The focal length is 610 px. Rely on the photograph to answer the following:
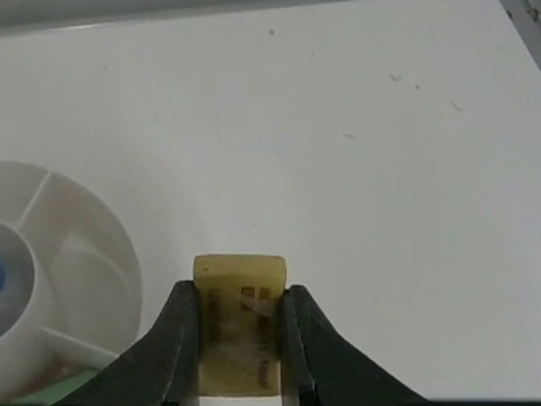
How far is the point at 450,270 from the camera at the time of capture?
1.352 ft

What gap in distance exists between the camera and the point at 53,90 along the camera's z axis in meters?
0.427

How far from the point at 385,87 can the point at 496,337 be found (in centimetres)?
20.3

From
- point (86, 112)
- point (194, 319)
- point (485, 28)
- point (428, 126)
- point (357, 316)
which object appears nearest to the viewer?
point (194, 319)

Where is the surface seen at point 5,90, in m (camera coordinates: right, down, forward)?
(-0.185, -0.079, 0.421)

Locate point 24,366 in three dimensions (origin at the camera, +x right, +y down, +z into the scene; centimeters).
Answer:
(-10.4, 6.9, 25.2)

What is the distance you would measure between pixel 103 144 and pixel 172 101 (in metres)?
0.061

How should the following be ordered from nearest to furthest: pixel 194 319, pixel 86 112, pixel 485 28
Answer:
pixel 194 319
pixel 86 112
pixel 485 28

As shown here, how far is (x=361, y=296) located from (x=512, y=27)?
0.298m

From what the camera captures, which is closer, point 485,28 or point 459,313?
point 459,313

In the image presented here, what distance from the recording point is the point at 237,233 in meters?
0.399

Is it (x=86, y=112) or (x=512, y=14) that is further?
(x=512, y=14)

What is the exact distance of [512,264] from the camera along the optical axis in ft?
1.389

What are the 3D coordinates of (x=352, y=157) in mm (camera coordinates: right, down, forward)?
(59, -33, 442)

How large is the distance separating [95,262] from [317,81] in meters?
0.225

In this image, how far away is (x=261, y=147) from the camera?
433mm

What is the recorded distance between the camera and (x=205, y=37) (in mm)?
473

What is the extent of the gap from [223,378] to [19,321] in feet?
0.408

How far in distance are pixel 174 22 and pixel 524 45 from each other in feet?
0.976

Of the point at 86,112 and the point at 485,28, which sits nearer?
the point at 86,112

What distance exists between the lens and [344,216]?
0.419m

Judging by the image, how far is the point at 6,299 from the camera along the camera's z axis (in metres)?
0.238

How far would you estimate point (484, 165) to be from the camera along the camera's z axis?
45.9cm
